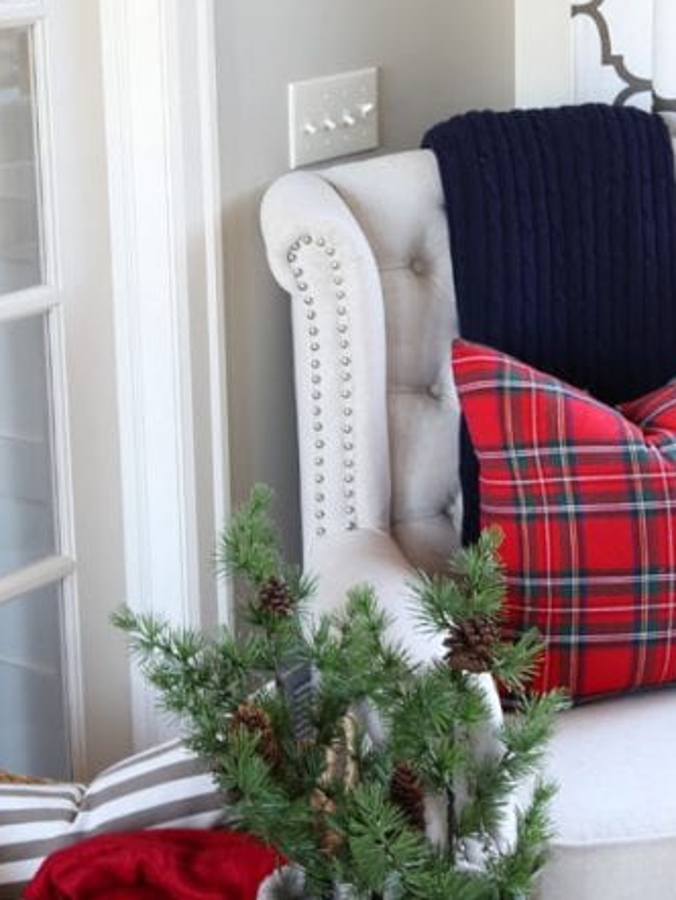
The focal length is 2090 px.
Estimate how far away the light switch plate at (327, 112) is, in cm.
271.9
